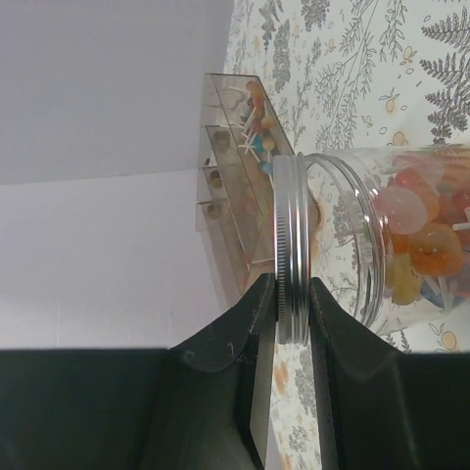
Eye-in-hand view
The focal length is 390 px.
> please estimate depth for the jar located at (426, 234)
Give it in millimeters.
~152 millimeters
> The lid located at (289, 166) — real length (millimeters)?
~69 millimeters
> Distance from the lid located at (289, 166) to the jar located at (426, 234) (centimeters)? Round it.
~6 centimeters
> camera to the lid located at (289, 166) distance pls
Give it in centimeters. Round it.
~14 centimeters
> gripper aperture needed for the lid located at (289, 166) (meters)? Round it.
~0.01 meters
